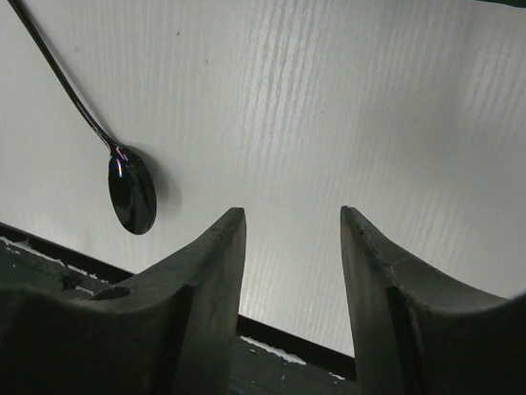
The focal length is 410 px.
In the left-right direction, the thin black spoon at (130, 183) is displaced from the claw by 9.7 cm left.
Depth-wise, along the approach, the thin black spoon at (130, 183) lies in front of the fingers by 6.6 cm.
